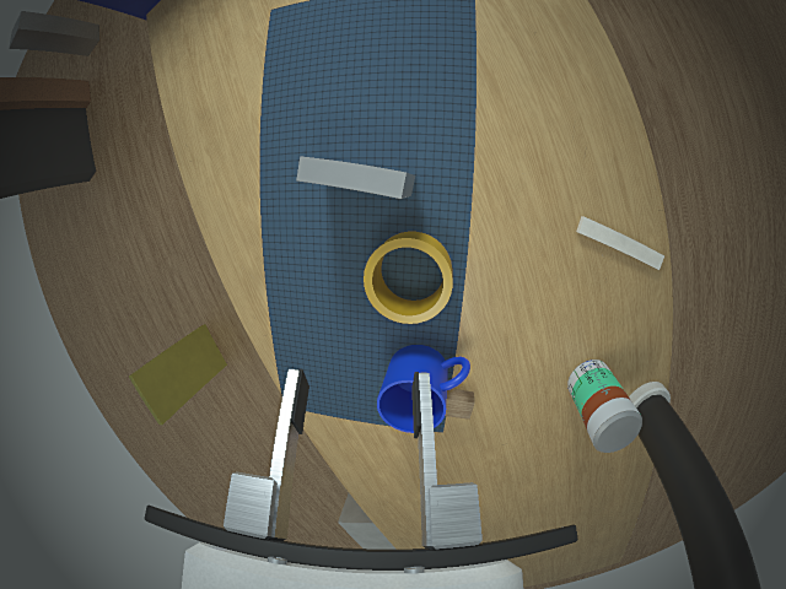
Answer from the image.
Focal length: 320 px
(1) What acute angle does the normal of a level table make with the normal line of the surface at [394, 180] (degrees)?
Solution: 0
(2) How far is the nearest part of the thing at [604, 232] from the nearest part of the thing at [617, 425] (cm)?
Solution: 15
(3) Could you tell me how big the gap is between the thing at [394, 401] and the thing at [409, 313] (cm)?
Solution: 5
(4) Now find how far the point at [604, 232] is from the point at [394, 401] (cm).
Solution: 34
